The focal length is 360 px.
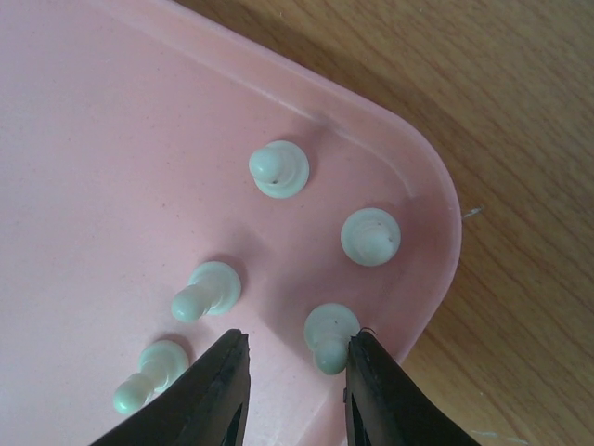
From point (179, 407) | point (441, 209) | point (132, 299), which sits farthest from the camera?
point (132, 299)

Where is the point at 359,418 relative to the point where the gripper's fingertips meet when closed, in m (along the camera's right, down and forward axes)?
(0.013, 0.010, -0.015)

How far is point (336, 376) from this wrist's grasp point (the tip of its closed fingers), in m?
0.019

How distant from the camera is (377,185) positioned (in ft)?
0.331

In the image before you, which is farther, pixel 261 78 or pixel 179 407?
pixel 261 78

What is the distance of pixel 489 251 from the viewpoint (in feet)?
0.328

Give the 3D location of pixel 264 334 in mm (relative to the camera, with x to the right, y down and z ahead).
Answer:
(-10, 34, 110)

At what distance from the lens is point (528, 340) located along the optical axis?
10.0 cm

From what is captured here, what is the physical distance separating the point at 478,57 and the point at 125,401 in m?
0.130

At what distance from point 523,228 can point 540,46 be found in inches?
1.87

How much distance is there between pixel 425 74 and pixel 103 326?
126 millimetres

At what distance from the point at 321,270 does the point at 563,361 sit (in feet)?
0.234

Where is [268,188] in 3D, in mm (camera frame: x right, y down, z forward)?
(-8, -9, 101)

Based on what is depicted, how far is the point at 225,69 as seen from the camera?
104mm

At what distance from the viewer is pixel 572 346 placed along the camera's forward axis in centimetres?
9.9

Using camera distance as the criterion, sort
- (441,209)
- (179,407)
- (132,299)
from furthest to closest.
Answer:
1. (132,299)
2. (441,209)
3. (179,407)

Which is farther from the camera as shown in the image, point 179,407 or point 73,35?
point 73,35

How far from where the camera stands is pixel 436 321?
10.4 centimetres

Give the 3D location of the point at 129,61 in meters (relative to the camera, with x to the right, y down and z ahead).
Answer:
(-0.051, -0.049, 0.110)

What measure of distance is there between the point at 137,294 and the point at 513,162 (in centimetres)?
11.8

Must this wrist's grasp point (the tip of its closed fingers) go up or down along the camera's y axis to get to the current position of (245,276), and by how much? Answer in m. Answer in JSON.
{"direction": "up", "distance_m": 0.018}

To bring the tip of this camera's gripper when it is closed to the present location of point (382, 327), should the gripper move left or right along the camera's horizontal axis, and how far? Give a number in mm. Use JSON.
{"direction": "right", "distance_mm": 23}

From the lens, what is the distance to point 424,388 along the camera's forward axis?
0.106m

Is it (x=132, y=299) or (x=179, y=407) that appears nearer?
(x=179, y=407)

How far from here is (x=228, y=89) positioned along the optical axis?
4.16 inches

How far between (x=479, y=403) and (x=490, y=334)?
0.021 metres

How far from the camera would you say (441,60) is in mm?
98
